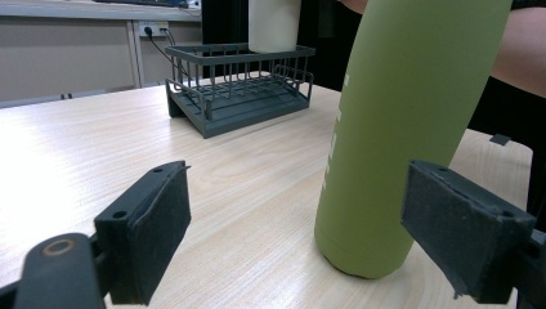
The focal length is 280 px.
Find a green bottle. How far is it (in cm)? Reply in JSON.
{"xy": [426, 41], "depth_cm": 12.0}
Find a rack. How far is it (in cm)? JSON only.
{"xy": [247, 93], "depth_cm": 46.4}
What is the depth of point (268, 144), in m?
0.37
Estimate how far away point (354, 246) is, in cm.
18.0
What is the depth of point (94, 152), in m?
0.32
